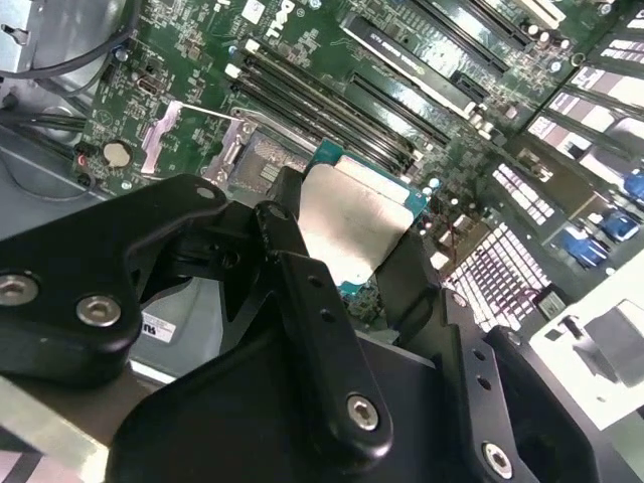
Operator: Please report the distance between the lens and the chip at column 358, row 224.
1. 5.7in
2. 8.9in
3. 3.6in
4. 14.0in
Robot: 1
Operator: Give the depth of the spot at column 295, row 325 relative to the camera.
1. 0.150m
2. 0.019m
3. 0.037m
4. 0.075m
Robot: 4
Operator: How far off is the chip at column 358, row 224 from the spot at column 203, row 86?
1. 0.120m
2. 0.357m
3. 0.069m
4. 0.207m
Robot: 4
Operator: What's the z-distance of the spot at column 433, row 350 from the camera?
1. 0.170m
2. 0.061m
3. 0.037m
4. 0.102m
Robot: 4
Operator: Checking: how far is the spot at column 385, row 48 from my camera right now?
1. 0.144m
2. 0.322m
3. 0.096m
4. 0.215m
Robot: 4
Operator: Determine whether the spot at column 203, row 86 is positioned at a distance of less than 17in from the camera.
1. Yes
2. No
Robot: 1
